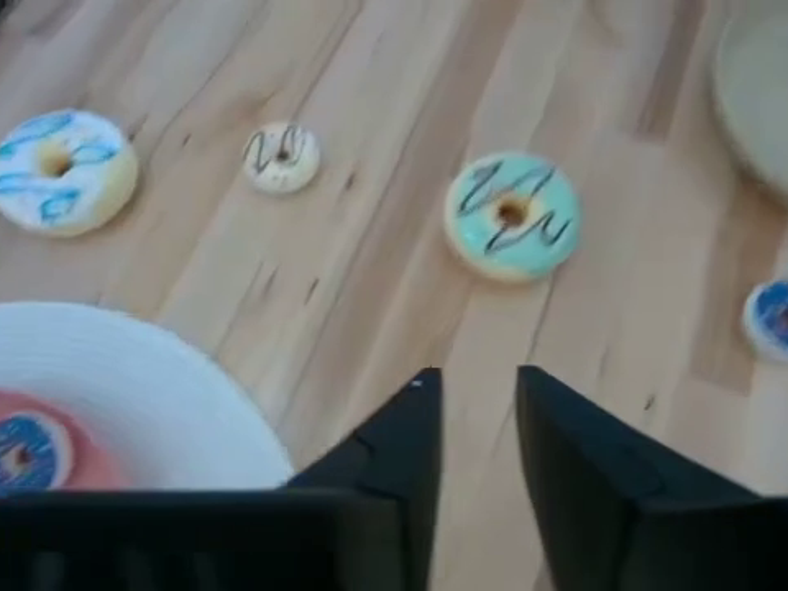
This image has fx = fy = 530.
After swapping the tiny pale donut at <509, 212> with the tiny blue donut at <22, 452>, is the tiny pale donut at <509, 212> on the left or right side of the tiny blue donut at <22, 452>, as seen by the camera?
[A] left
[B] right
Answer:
A
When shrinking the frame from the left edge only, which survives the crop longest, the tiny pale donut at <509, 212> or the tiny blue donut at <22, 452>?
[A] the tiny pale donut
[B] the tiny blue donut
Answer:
A
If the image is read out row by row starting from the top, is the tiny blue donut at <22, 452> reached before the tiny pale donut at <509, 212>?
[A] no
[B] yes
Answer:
A
